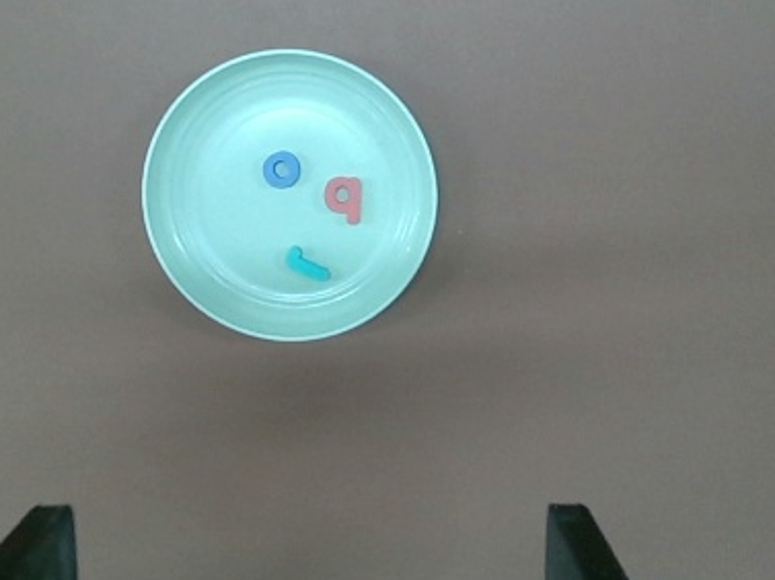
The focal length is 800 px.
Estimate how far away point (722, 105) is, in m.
0.550
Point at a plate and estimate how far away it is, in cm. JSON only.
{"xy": [290, 196], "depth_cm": 55.2}
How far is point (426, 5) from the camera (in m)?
0.537
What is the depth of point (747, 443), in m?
0.591
